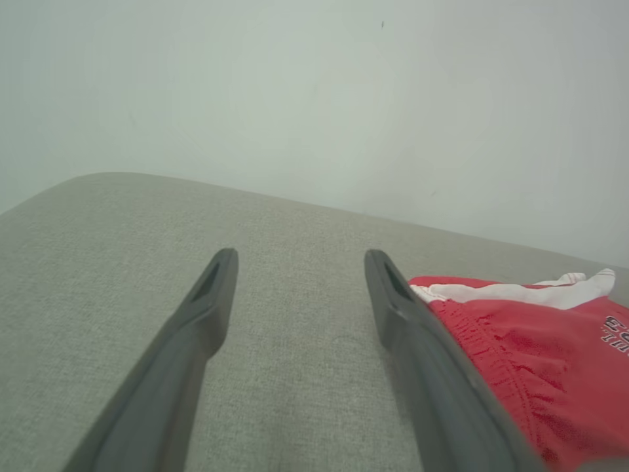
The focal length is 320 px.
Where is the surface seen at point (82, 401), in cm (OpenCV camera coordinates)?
(-12.8, 9.2, 16.5)

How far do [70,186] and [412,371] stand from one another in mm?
444

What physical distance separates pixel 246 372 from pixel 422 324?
0.504 ft

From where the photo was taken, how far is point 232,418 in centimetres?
17.6

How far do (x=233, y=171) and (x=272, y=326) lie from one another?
16.50 inches

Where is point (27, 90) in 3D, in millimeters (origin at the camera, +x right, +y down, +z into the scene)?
(-511, -261, 504)

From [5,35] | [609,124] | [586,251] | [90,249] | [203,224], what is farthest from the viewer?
[586,251]

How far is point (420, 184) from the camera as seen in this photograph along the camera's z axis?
0.605m

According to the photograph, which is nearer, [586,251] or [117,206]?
[117,206]

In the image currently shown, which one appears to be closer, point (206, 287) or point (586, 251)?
point (206, 287)

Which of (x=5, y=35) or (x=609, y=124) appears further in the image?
(x=609, y=124)

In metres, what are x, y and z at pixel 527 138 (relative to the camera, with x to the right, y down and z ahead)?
(0.366, -0.168, 0.566)

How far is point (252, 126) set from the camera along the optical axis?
54.7 centimetres

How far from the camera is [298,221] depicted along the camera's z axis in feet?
1.220

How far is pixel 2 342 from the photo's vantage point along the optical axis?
0.592 ft

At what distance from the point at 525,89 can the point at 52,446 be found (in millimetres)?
696

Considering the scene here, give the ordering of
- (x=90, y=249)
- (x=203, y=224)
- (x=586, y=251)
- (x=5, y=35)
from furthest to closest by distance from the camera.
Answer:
(x=586, y=251) > (x=5, y=35) > (x=203, y=224) > (x=90, y=249)

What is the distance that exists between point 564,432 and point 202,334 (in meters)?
0.189

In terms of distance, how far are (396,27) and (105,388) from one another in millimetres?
560

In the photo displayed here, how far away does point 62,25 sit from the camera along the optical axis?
0.458 m

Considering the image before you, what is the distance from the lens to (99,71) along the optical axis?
49.5 centimetres

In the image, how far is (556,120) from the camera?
0.550 metres

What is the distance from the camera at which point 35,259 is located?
0.799 ft
